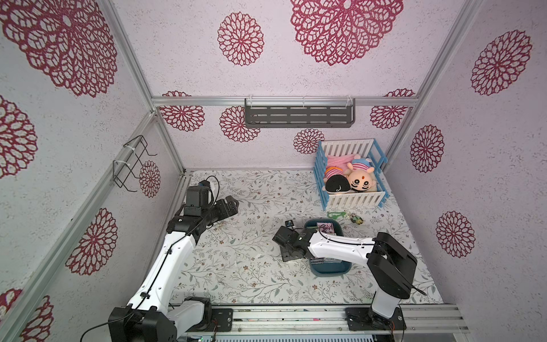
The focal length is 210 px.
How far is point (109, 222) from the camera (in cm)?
73.7
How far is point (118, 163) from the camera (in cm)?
74.2
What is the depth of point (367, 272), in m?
0.869
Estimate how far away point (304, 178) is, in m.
1.202
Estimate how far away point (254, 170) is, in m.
1.242
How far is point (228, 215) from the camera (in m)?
0.703
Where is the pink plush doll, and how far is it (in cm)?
(338, 164), 113.9 cm
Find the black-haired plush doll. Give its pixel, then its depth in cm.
(338, 182), 100.4 cm
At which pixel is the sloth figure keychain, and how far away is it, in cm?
(357, 219), 100.9 cm
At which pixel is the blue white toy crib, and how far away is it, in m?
(370, 148), 1.123 m
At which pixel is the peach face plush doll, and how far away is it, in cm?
(359, 171), 104.2 cm
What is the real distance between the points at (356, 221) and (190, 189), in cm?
77.1
